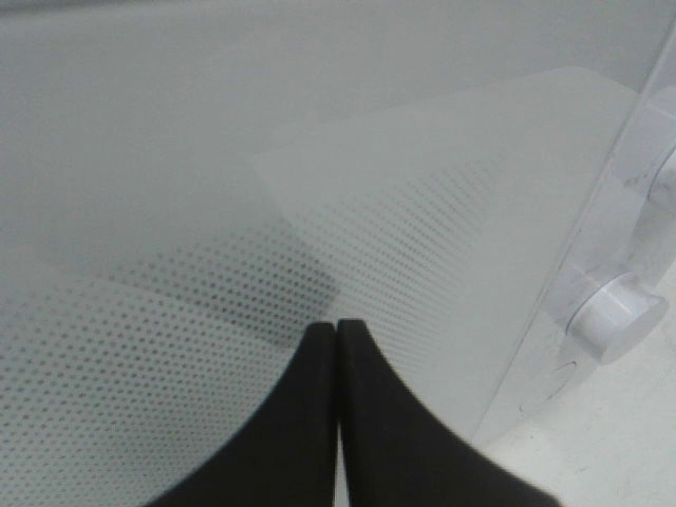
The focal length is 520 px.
Report the depth value at the spot at (337, 338).
Answer:
4.2 inches
Report the depth value at the spot at (327, 101).
Answer:
4.0 inches
Report the depth value at the spot at (367, 335).
Answer:
4.2 inches
